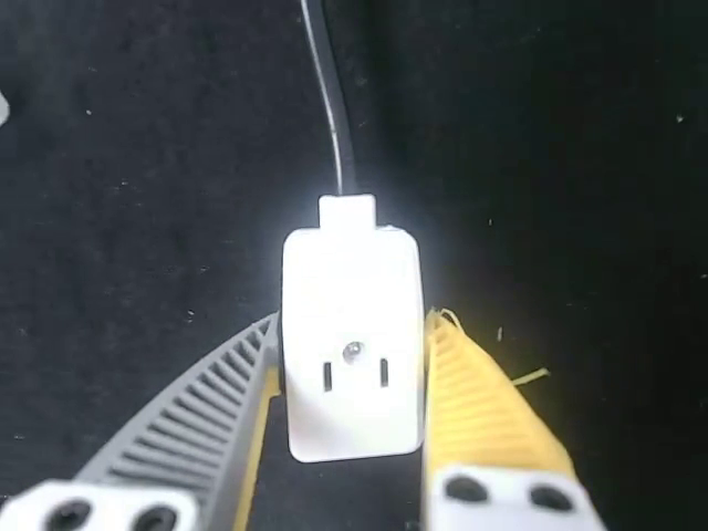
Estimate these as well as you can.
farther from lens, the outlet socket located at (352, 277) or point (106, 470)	The outlet socket located at (352, 277)
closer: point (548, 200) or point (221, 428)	Point (221, 428)
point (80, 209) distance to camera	142 mm
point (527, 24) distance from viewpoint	131 mm
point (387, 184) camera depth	138 mm
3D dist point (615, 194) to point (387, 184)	61 mm
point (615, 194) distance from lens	136 mm
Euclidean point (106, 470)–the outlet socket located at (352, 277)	58 mm
